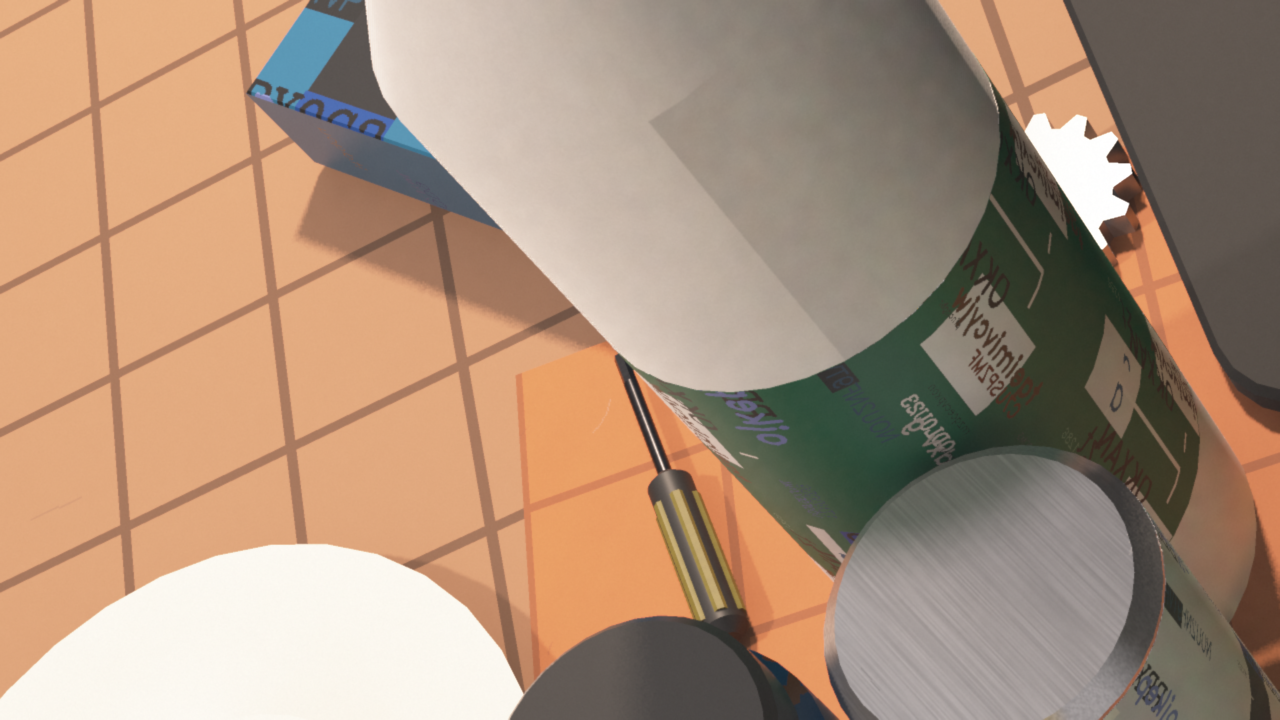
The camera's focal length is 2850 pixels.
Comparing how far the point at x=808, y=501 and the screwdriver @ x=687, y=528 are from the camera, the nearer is the point at x=808, y=501.
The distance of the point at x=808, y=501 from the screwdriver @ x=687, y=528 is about 5.5 inches.
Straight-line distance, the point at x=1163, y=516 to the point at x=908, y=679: 4.1 inches.
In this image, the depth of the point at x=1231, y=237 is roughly 26.3 inches.
